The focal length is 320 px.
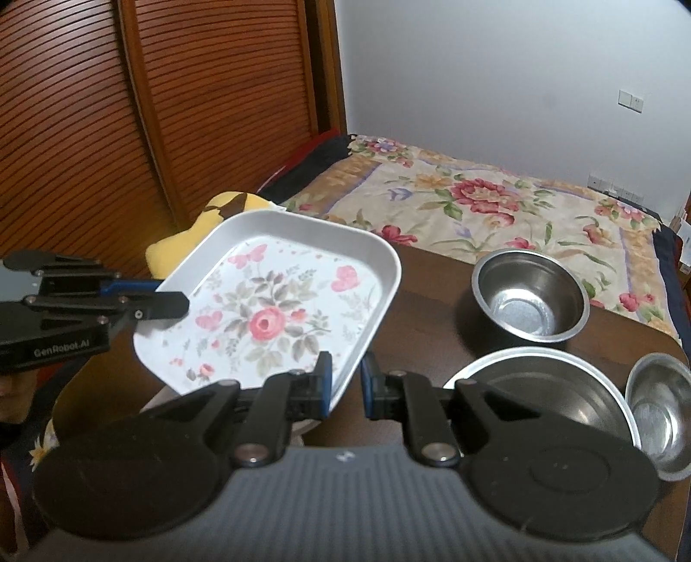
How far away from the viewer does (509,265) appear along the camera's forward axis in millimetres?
320

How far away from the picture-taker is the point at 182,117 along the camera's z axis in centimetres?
73.8

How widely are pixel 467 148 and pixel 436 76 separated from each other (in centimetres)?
53.1

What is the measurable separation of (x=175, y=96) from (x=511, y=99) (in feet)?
5.895

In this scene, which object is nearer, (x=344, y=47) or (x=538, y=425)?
(x=538, y=425)

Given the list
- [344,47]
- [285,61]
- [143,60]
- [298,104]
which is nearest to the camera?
[143,60]

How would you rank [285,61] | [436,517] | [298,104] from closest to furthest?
[436,517]
[285,61]
[298,104]

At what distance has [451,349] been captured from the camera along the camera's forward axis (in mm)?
290

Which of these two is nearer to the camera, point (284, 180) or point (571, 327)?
point (571, 327)

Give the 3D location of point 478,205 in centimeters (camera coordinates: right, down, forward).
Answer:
(44.1, -26.2, 99.0)

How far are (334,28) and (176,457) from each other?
2461mm

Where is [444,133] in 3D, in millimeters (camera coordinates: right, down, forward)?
(652, -1010, 1924)

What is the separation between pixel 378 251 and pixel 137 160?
2.803 ft

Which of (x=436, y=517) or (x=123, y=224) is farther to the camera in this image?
(x=123, y=224)

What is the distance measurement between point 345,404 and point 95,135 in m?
0.852

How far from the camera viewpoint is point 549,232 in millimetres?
859

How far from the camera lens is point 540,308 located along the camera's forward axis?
307mm

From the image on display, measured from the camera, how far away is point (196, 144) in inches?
32.32

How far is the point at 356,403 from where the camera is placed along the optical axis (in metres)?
0.260

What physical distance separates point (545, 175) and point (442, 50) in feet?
3.379

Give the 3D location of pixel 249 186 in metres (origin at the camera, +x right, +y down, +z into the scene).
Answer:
(-0.353, -0.348, 1.081)

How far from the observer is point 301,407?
0.311ft

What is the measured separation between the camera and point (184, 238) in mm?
581
